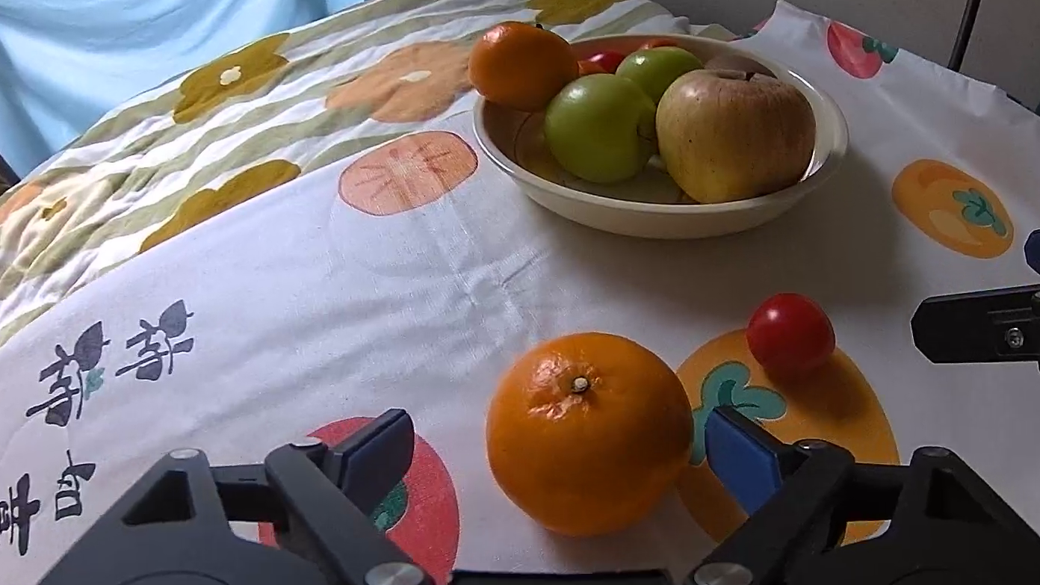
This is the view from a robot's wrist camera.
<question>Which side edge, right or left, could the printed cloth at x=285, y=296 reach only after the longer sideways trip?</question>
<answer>right</answer>
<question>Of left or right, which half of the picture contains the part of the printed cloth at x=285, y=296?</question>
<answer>left</answer>
